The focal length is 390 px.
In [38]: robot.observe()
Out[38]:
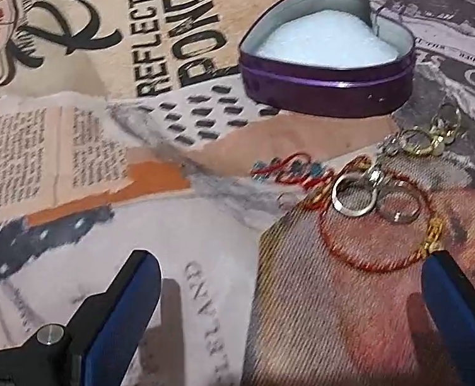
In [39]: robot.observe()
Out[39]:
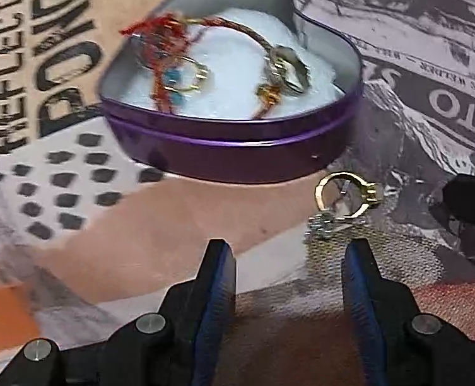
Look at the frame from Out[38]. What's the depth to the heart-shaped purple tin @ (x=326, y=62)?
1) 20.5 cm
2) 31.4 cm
1
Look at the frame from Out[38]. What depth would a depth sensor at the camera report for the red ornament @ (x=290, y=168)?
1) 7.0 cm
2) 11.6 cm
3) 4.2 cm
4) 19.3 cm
4
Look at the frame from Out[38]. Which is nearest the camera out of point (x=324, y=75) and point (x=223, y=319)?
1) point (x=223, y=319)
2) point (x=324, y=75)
1
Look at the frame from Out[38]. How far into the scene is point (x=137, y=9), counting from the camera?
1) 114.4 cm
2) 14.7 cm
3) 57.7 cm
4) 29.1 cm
4
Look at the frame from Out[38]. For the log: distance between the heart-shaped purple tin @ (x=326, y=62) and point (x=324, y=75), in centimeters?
2.2 cm
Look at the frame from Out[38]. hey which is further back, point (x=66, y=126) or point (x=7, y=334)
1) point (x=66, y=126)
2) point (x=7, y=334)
1
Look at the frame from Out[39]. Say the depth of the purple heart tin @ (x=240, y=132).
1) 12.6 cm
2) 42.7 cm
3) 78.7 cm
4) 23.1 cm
1
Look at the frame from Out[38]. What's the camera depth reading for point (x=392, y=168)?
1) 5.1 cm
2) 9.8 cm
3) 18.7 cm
3
